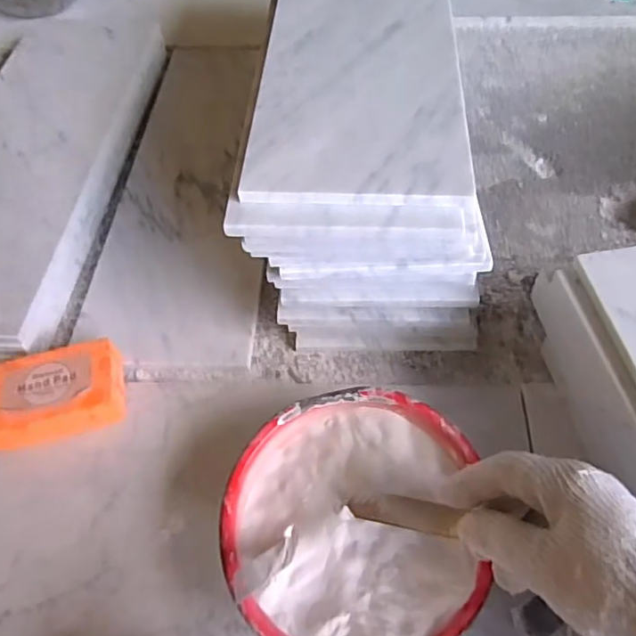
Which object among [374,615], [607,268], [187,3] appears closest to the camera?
[374,615]

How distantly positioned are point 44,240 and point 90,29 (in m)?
0.351

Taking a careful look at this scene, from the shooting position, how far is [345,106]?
1.372 feet

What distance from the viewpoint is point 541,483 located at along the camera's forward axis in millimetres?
293

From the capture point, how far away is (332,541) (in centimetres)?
36.0

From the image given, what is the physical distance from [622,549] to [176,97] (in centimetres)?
64.8

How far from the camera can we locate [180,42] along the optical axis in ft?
2.540

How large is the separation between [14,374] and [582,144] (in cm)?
61.0

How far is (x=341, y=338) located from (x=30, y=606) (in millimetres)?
280

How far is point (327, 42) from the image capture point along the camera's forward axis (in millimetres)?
464

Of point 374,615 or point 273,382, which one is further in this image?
point 273,382

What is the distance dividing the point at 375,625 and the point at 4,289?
378 millimetres

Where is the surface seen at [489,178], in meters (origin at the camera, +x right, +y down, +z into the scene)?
(0.187, -0.153, 0.612)

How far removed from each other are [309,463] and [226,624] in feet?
0.362

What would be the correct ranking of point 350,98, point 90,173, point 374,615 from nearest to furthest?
point 374,615 < point 350,98 < point 90,173

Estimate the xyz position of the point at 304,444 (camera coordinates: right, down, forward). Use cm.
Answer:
(-0.9, 8.7, 41.2)

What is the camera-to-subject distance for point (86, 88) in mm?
646

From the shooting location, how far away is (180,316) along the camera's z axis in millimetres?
517

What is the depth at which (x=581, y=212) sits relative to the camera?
0.579 meters

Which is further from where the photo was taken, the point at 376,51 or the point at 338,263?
the point at 376,51

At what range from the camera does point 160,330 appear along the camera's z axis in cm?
51.0

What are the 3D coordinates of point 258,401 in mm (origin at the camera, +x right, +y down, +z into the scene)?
(-46, 65, 473)
